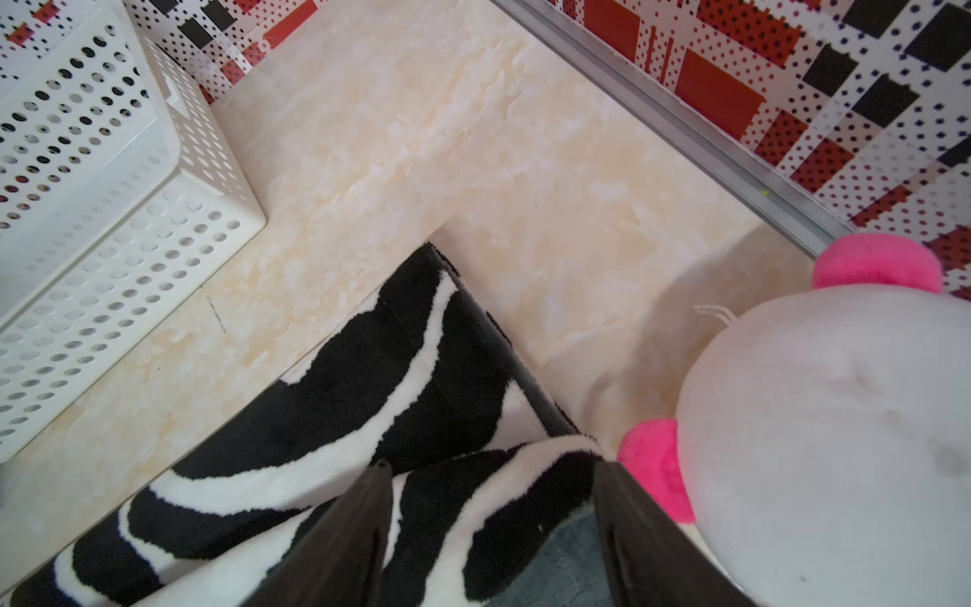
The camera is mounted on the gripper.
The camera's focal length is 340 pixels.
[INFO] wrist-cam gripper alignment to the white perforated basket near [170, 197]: 22.4 centimeters to the left, 4.2 centimeters up
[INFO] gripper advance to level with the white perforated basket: 17.9 centimeters
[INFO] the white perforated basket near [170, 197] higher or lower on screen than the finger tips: higher
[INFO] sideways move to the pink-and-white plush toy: 10.5 centimeters to the right
